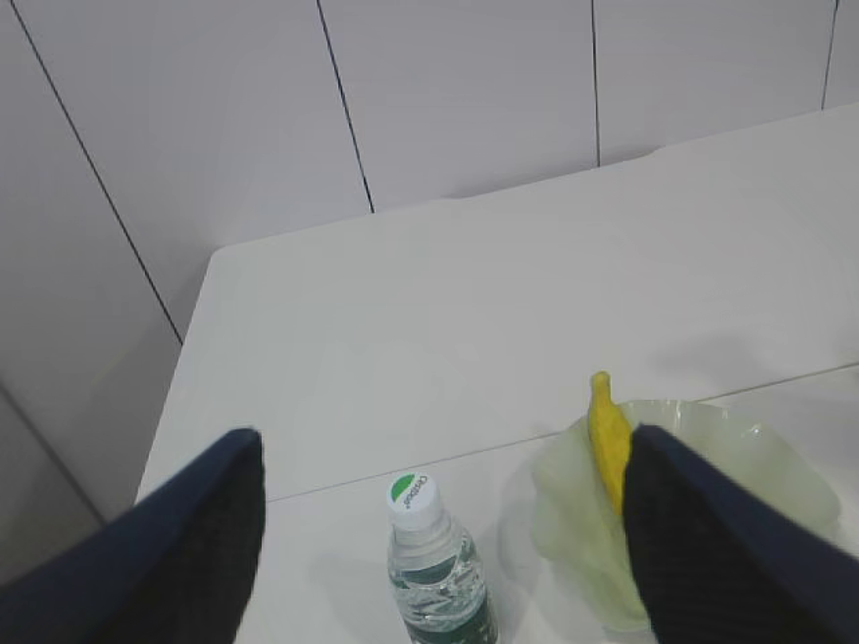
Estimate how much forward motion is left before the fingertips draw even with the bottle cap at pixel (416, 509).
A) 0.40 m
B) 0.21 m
B) 0.21 m

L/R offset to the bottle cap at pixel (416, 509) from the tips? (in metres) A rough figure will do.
left 0.01 m

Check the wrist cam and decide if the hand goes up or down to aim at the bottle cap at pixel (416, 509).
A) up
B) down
B) down

